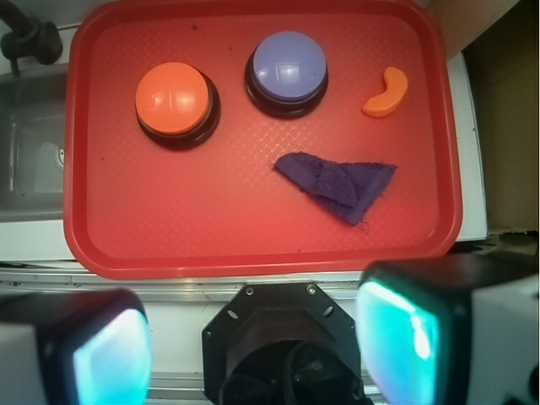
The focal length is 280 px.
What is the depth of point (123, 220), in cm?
28.0
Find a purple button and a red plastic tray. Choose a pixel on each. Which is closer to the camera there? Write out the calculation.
Purple button: at (287, 67), depth ≈ 25.0 cm
Red plastic tray: at (211, 236), depth ≈ 28.0 cm
Depths: 25.0 < 28.0
Answer: purple button
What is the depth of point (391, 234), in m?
0.28
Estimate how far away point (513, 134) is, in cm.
25.8
